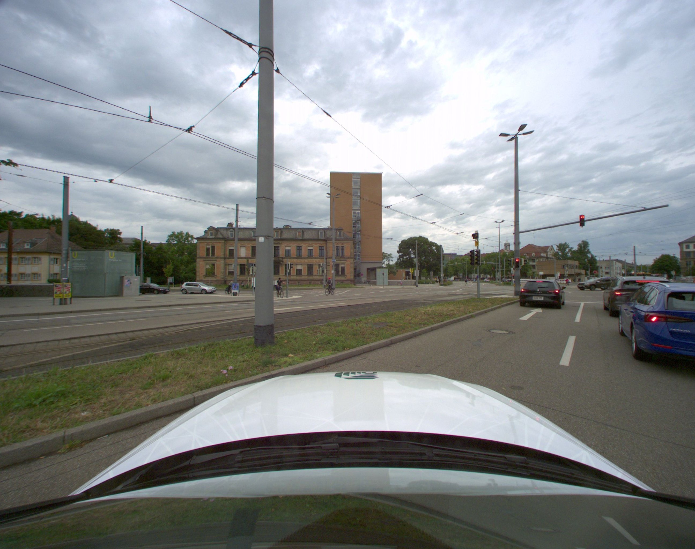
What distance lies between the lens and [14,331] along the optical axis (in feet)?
24.9

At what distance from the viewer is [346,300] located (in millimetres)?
19202

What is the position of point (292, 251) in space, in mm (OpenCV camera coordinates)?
(-13995, -4985, 60793)

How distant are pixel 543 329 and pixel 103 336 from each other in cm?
1208

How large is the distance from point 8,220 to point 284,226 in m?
62.8

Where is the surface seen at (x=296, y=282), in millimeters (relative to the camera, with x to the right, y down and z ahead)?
(-13014, 2147, 60575)

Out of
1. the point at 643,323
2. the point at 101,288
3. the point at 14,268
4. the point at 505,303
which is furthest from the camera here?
the point at 14,268

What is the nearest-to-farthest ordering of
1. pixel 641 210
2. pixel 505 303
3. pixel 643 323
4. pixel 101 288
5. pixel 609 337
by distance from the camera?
pixel 643 323 → pixel 609 337 → pixel 505 303 → pixel 641 210 → pixel 101 288

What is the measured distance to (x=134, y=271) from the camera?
25815 mm

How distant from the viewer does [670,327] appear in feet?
13.4

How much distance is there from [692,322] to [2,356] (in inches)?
475

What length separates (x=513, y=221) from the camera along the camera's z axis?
856 inches

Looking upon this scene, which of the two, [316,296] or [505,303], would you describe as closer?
[505,303]

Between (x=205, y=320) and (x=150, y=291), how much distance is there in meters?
31.3

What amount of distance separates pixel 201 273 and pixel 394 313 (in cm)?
6038

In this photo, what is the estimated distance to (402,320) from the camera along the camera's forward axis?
825 cm

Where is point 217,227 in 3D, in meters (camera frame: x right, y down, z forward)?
(-32.54, -10.73, 62.53)

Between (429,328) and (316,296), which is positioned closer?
(429,328)

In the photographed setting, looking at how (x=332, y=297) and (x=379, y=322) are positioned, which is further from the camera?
(x=332, y=297)

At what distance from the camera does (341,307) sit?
1368 cm

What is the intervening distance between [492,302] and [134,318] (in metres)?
17.1

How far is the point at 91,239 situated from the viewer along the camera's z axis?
73633 mm

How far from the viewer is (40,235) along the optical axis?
182ft
